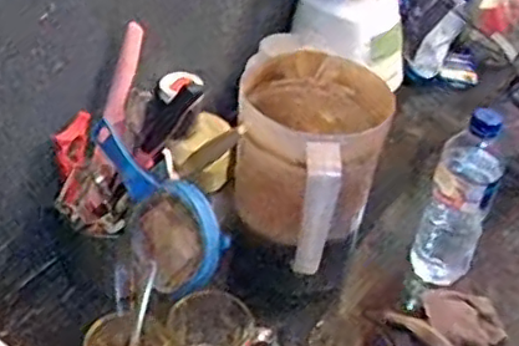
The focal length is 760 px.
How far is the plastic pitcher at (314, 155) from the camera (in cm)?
80.0
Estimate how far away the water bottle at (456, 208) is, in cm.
86.4
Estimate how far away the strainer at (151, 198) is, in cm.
76.9
